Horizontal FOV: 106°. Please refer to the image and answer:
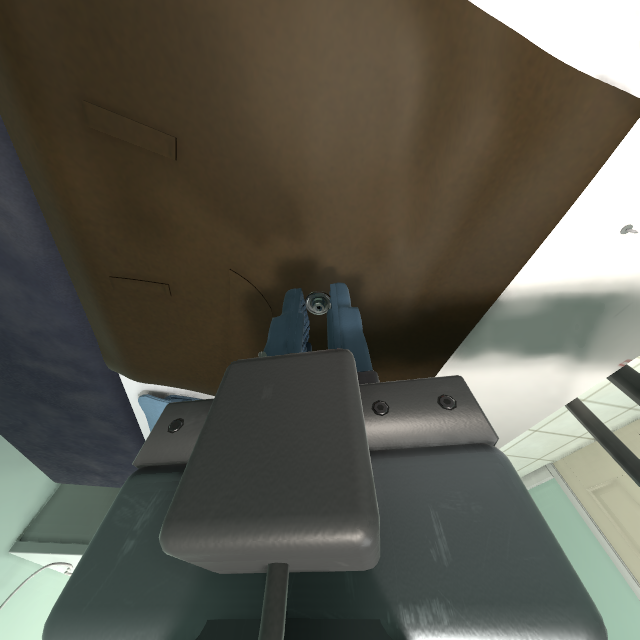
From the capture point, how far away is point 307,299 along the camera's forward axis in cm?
15.3

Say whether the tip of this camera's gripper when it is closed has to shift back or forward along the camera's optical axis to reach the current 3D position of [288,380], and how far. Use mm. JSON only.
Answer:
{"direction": "back", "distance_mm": 107}

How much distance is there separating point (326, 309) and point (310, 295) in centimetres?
1.5

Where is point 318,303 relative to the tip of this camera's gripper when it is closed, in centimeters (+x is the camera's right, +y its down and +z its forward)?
(0.0, 0.0, -0.9)

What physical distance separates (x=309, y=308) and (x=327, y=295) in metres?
0.02

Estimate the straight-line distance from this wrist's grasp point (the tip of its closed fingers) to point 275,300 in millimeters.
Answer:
75

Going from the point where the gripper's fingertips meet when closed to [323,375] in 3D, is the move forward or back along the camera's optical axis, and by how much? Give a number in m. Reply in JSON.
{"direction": "back", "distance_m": 0.108}

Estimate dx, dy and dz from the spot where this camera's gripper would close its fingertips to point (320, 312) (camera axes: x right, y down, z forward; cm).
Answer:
(0.1, 0.6, -0.5)

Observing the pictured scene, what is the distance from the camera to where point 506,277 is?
0.677 ft

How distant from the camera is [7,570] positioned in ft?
1.90

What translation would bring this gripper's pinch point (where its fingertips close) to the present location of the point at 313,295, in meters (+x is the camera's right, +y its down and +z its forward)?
(-0.004, -0.005, -0.006)

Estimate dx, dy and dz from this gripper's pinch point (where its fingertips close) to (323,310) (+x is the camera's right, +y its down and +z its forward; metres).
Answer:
(0.003, 0.005, -0.006)

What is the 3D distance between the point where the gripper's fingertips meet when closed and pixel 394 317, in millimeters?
105

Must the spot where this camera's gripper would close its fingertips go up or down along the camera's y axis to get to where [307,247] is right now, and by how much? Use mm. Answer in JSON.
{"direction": "up", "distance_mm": 47}

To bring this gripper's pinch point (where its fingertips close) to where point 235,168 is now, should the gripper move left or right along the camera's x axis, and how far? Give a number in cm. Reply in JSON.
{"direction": "left", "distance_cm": 5.6}

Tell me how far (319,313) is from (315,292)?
1.6 cm

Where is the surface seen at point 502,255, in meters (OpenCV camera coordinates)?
(0.151, -0.053, 0.196)

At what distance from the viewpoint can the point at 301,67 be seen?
5.11 inches

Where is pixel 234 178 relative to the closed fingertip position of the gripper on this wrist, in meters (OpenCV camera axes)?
(-0.057, -0.085, 0.004)

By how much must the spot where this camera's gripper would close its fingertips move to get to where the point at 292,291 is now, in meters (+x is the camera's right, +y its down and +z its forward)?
(-0.016, -0.007, -0.011)
